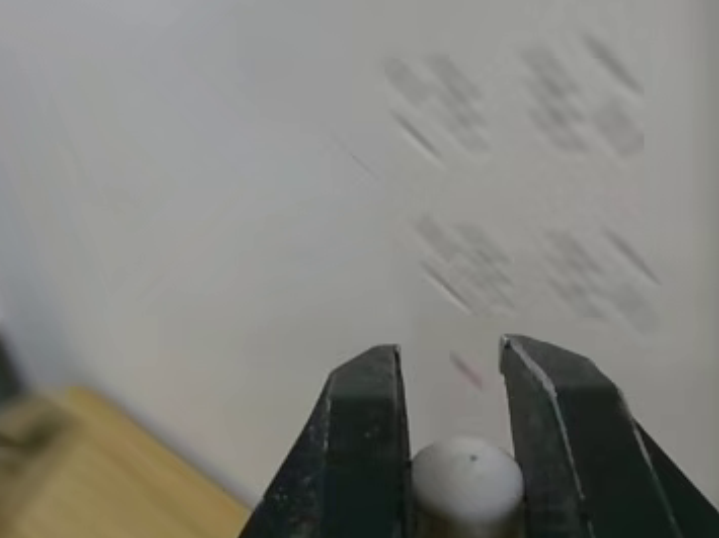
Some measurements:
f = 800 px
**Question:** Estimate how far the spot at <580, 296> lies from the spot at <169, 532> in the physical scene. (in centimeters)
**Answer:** 40.2cm

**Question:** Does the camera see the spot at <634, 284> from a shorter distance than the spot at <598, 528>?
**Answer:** no

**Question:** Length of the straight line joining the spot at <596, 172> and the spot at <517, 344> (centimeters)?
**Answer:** 5.4cm

